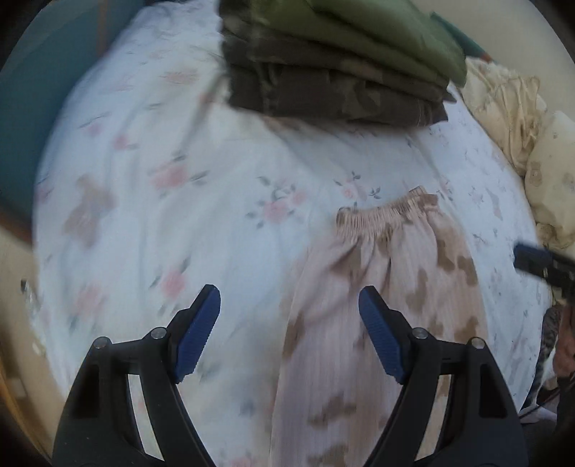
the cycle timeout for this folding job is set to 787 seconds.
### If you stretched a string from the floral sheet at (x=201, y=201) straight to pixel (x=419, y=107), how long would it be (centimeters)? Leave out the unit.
24.3

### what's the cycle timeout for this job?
the cycle timeout is 787 seconds.

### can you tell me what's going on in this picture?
a gripper with two black ridged fingers is held over a crumpled beige piece of fabric, with some dark folded cloth stacked behind it.

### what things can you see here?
i can see a crumpled beige cloth item, a stack of dark green and blackish folded fabric, a floral sheet, some patterned fabric at the right, and black gripper fingers.

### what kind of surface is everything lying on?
it's all on a pale sheet with a faded floral print.

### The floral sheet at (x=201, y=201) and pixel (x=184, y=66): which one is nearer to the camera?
floral sheet at (x=201, y=201)

